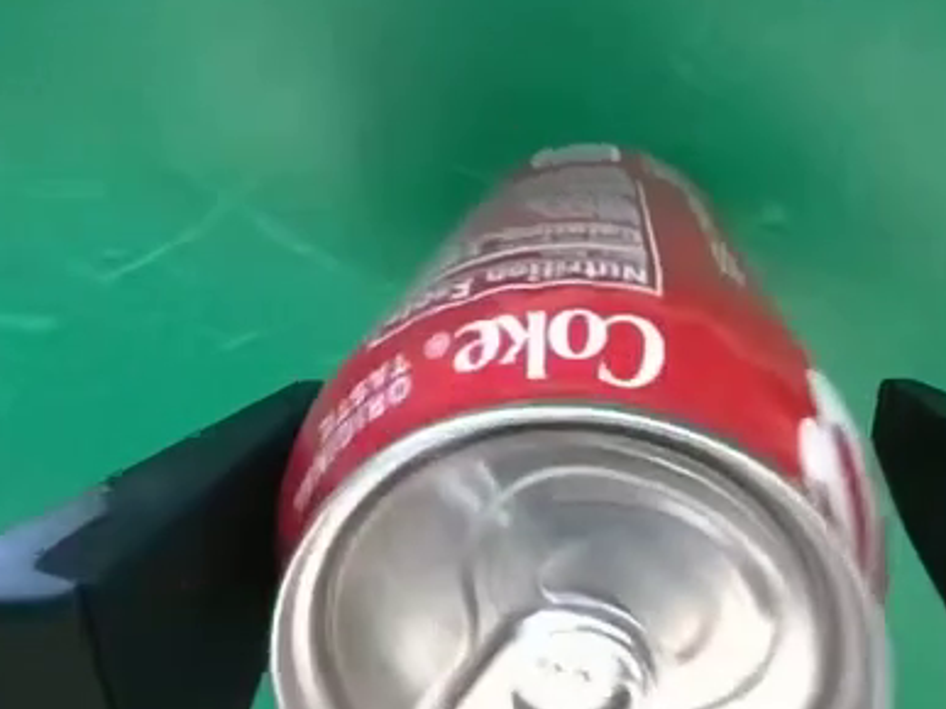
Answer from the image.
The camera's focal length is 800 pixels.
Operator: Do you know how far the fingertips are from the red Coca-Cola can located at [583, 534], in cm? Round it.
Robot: about 4 centimetres
